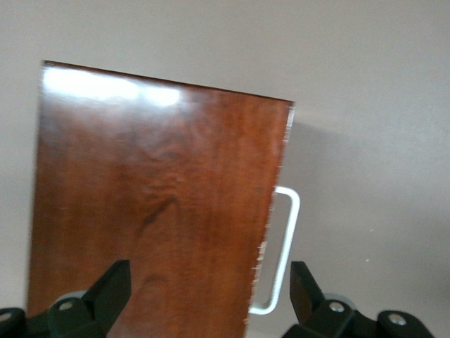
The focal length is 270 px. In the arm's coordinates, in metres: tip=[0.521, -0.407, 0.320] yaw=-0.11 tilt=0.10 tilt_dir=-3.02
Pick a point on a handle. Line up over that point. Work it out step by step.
Handle: at (285, 253)
Going straight down, the gripper lands at: (228, 220)
Offset right in the picture ≈ 0.064 m
Offset up in the picture ≈ -0.058 m
Picture right, in the arm's axes = (cos(yaw), sin(yaw)) = (cos(-0.11), sin(-0.11)) = (0.994, -0.110)
Picture up, in the arm's axes = (-sin(yaw), cos(yaw)) = (0.110, 0.994)
Move = offset right * picture right + offset up * picture up = 0.064 * (0.994, -0.110) + (-0.058) * (0.110, 0.994) = (0.057, -0.065) m
Target = tip + move = (0.521, -0.407) + (0.057, -0.065) = (0.578, -0.472) m
Distance to move = sqrt(0.057^2 + (-0.065)^2) = 0.086 m
Lined up before moving (within 0.02 m)? 0.086 >= 0.02, so no
